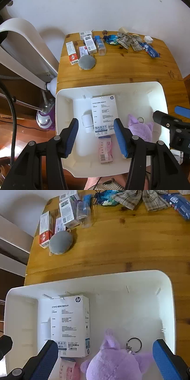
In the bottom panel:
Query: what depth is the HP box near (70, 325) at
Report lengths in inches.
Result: 10.0 in
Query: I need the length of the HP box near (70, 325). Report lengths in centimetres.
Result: 11.1 cm
